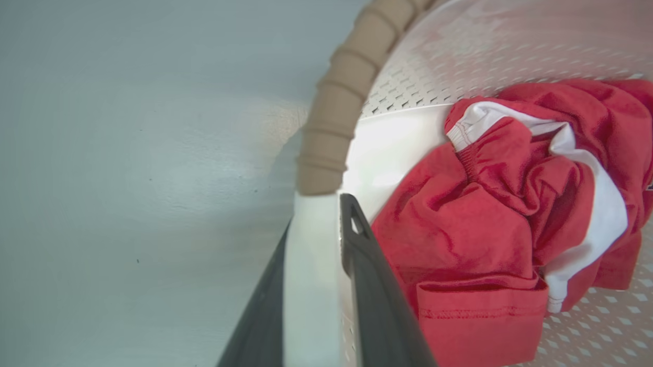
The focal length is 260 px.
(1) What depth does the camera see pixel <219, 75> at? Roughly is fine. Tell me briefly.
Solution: Depth: 19 centimetres.
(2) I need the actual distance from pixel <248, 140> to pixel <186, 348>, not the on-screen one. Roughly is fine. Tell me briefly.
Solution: 17 centimetres or so.
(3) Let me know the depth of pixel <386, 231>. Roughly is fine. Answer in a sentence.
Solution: That's 19 centimetres.
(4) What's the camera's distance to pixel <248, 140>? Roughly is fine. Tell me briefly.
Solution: Somewhere near 19 centimetres.
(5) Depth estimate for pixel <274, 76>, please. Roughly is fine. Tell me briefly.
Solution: About 20 centimetres from the camera.
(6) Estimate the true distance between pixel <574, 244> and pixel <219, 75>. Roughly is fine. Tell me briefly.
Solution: Best guess: 27 centimetres.
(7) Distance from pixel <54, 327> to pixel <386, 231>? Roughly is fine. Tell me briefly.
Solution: About 25 centimetres apart.
